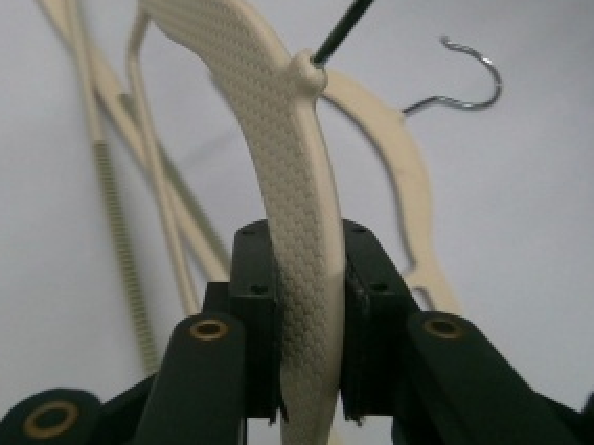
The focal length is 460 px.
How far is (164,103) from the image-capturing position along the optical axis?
0.226m

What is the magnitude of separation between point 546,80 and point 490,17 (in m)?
0.055

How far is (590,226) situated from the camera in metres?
0.243

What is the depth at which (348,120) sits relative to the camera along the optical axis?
0.797ft

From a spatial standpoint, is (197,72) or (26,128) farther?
(197,72)

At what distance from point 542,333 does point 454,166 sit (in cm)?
8.9

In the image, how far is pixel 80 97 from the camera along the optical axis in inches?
8.57

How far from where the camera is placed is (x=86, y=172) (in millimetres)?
201

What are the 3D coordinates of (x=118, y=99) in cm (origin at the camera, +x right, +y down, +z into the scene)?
(-8.9, -6.1, 21.9)

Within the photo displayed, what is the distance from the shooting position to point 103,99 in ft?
0.716

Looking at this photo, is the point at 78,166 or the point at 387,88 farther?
the point at 387,88

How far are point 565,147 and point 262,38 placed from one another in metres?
0.240

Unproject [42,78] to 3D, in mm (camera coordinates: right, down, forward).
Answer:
(-128, -73, 218)

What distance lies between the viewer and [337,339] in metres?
0.077

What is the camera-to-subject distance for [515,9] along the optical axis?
1.011 feet

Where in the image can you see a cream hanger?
[302, 243]

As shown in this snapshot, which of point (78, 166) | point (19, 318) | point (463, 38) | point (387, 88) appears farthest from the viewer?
point (463, 38)

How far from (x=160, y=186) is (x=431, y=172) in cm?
13.6
